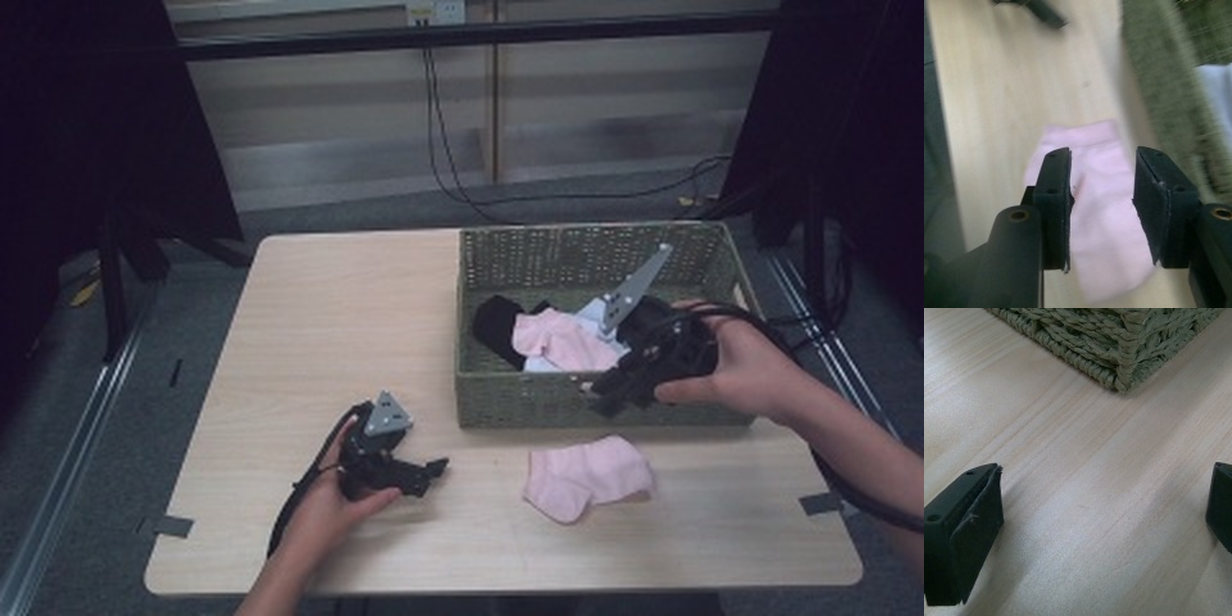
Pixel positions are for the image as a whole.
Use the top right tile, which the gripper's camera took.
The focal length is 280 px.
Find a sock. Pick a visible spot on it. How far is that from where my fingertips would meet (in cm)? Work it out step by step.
Where the fingertips would meet: pixel (1100, 170), depth: about 11.2 cm
Sock: pixel (1096, 137), depth: about 25.9 cm
Forward = object depth - fingertip depth = 25.9 - 11.2 = 14.7 cm
Right of the fingertips: about 0.8 cm
Down from the fingertips: about -2.1 cm
Distance = sqrt(forward^2 + right^2 + down^2) = sqrt(14.7^2 + 0.8^2 + (-2.1)^2) = 14.9 cm
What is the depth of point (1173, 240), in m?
0.077
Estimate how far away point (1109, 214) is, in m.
0.244
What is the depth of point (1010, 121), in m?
0.276
